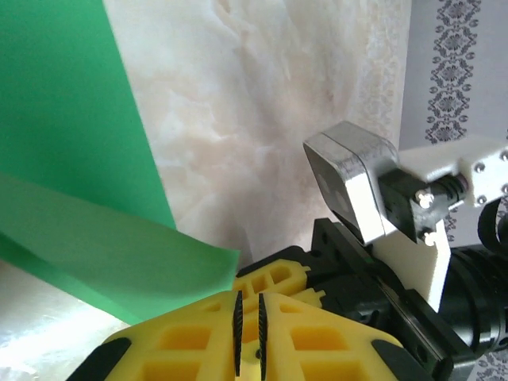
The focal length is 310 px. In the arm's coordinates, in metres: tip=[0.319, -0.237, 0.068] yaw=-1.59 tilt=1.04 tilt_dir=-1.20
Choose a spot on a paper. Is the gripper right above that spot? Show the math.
Paper: at (72, 159)
Going straight down, the gripper lands at: (134, 270)
Gap right in the picture ≈ -0.022 m
Gap up in the picture ≈ 0.044 m
Picture right, in the arm's axes = (cos(yaw), sin(yaw)) = (cos(-1.59), sin(-1.59)) = (-0.019, -1.000)
Picture up, in the arm's axes = (-sin(yaw), cos(yaw)) = (1.000, -0.019)
Move = gap right × picture right + gap up × picture up = -0.022 × (-0.019, -1.000) + 0.044 × (1.000, -0.019) = (0.044, 0.021) m
New position = tip + move = (0.319, -0.237) + (0.044, 0.021) = (0.363, -0.216) m
Length of the move = √(0.044² + 0.021²) = 0.049 m
Lined up (within 0.02 m)? 0.049 ≥ 0.02, so no
